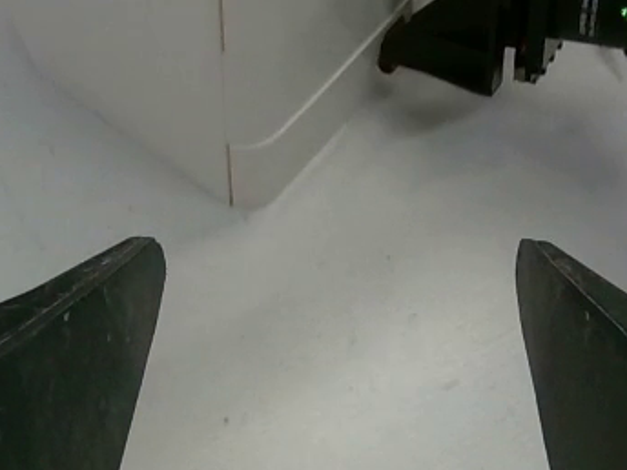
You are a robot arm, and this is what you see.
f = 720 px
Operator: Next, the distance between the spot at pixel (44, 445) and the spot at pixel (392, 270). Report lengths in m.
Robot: 0.342
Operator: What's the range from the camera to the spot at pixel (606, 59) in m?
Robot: 0.512
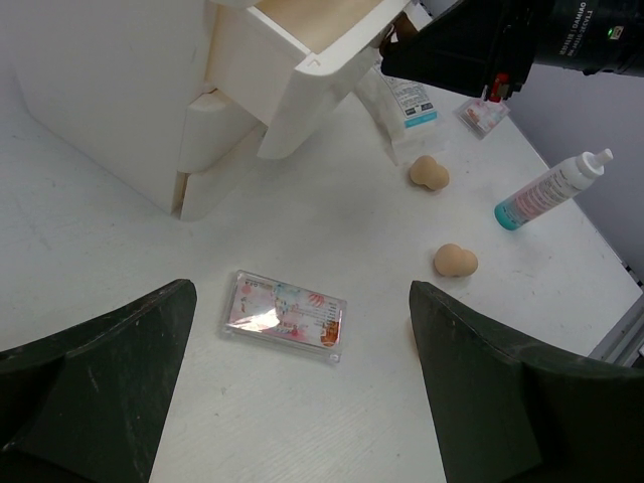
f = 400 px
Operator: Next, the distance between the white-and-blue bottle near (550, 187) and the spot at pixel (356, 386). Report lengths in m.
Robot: 0.352
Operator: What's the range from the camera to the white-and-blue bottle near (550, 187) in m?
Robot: 0.496
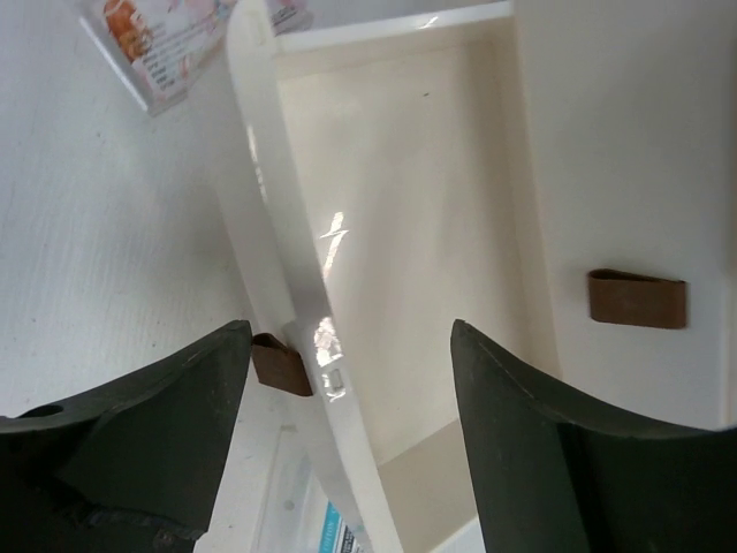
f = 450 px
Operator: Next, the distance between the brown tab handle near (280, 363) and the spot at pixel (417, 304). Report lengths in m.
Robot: 0.108
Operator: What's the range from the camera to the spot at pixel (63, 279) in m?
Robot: 0.243
